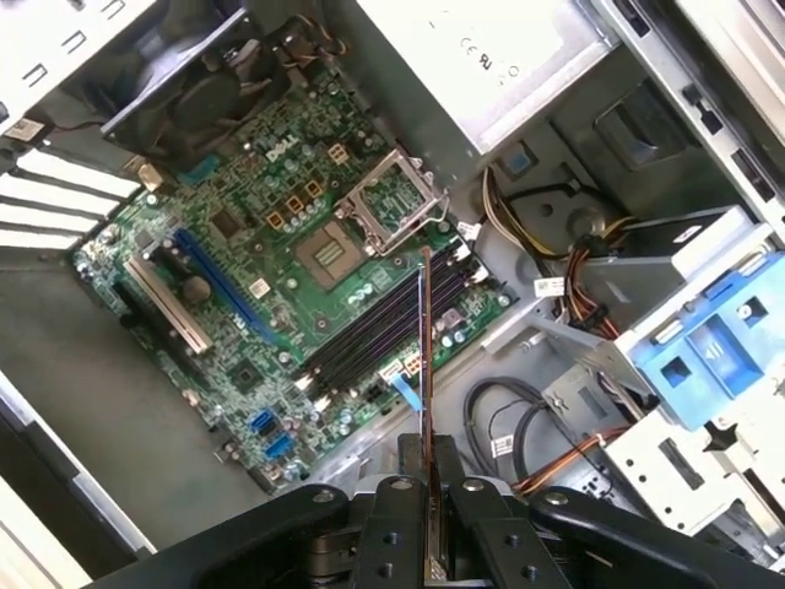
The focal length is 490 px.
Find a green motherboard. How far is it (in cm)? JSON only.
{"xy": [265, 287], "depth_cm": 36.9}
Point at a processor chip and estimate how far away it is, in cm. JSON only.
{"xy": [328, 254], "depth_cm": 36.7}
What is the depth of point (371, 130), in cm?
36.3
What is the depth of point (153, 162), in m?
0.342
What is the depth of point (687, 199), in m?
0.265
